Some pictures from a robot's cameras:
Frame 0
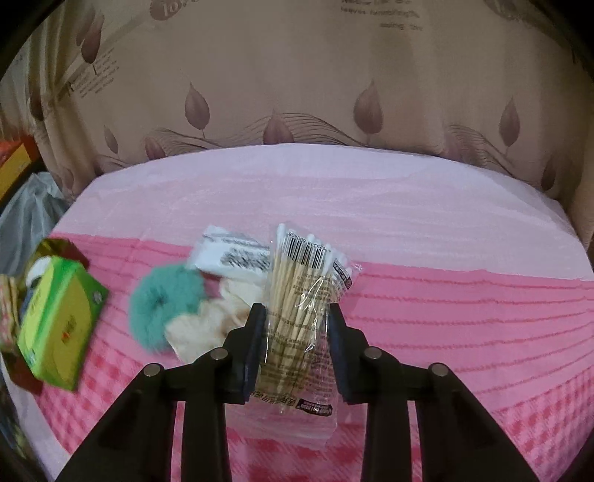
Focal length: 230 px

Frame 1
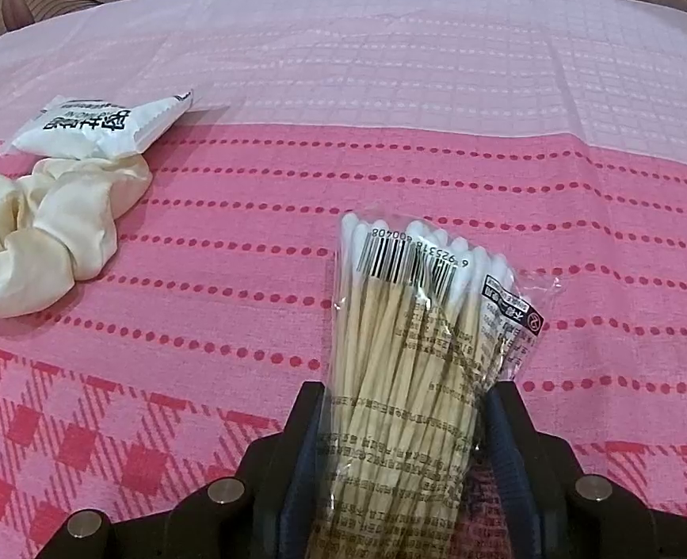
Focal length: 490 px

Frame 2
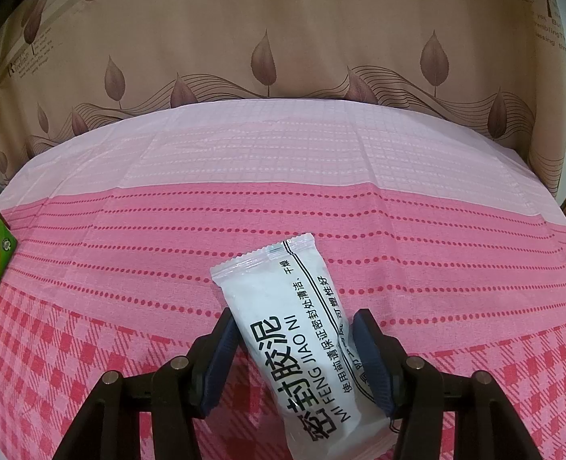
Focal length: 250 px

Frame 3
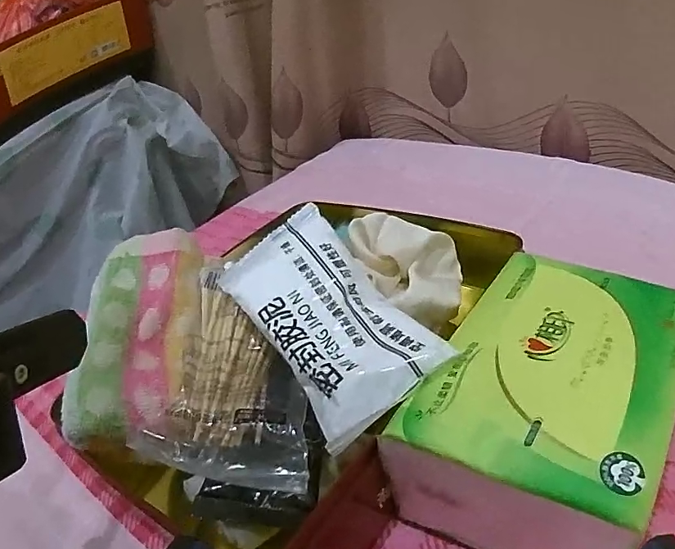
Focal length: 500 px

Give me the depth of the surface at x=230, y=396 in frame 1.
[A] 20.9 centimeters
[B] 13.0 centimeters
[B] 13.0 centimeters
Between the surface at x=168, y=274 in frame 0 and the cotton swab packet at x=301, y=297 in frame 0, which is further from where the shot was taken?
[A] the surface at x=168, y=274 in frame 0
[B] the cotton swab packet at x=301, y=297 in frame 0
[A] the surface at x=168, y=274 in frame 0
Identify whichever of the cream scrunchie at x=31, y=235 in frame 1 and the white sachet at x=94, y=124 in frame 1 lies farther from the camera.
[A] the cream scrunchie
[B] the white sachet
[B] the white sachet
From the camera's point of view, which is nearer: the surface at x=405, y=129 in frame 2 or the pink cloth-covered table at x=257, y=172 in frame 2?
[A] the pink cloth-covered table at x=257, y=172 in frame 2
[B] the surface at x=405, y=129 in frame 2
[A] the pink cloth-covered table at x=257, y=172 in frame 2
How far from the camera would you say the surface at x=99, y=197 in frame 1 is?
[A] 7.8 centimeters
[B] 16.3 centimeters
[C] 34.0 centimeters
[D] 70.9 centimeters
[B] 16.3 centimeters
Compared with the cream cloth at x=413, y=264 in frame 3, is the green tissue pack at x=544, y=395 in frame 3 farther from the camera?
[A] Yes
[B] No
[B] No
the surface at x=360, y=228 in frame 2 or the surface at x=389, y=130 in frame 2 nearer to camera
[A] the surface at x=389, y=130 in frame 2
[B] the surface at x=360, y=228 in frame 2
[B] the surface at x=360, y=228 in frame 2
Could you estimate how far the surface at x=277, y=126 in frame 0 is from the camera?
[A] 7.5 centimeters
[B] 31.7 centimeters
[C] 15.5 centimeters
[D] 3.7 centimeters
[B] 31.7 centimeters
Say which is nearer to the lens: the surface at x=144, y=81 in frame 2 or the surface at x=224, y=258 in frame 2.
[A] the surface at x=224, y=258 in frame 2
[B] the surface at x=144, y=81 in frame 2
[A] the surface at x=224, y=258 in frame 2
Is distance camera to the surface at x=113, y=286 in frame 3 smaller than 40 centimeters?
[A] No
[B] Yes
[B] Yes
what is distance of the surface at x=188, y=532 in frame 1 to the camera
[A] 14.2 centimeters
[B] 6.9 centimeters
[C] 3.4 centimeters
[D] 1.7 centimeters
[B] 6.9 centimeters
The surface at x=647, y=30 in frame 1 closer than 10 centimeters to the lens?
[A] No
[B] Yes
[A] No
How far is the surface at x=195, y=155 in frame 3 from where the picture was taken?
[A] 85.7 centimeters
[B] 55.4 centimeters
[A] 85.7 centimeters
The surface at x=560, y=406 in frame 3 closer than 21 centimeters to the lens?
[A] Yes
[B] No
[A] Yes
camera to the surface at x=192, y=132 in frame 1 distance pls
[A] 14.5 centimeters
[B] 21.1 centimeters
[B] 21.1 centimeters
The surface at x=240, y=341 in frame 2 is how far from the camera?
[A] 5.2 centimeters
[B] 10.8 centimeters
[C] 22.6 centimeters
[B] 10.8 centimeters
